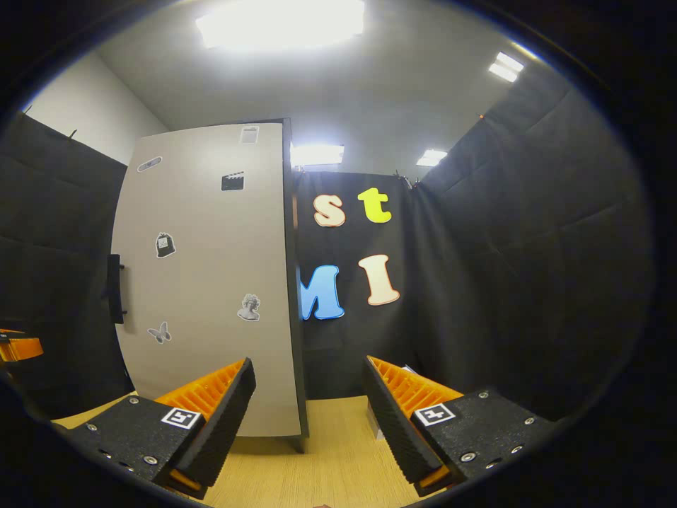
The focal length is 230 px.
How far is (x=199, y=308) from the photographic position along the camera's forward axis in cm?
28.9

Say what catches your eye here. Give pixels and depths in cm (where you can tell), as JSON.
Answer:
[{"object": "door", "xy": [206, 282], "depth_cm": 30.0}, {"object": "handle", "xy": [116, 289]}]

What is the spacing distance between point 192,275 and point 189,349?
0.139 m

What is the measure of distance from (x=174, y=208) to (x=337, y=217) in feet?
2.539

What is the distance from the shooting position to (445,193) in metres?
0.867

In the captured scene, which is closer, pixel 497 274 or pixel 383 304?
pixel 497 274

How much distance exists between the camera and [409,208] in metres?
1.082

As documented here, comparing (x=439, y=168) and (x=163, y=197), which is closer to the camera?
(x=163, y=197)

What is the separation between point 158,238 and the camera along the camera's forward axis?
0.963 feet

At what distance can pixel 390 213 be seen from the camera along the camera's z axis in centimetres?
107.0

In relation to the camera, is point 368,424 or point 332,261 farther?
point 332,261

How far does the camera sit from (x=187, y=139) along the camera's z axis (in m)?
0.332

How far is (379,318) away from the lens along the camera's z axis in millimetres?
870

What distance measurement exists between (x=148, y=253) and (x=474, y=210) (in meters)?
0.935

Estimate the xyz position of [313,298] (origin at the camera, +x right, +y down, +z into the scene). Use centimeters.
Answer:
(-9.5, 19.9, 87.7)

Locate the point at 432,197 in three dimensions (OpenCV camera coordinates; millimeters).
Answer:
(445, -297, 962)

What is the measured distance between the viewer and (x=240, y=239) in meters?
0.322

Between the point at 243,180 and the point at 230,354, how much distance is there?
0.324 metres
